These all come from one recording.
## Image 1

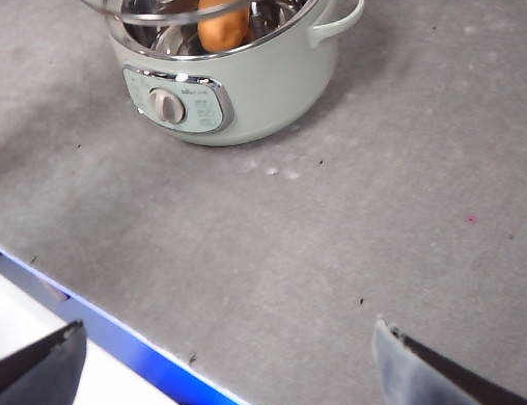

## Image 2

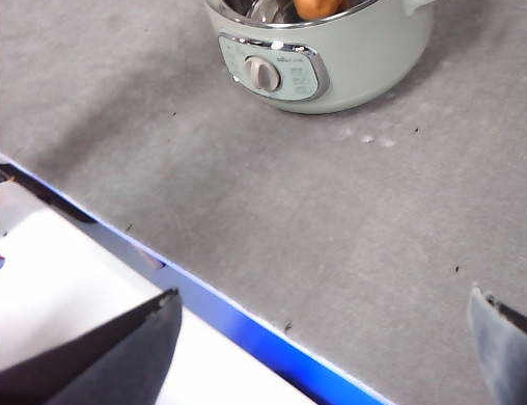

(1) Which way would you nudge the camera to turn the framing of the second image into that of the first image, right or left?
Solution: right
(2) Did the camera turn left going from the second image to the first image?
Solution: no
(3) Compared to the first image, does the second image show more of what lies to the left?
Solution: yes
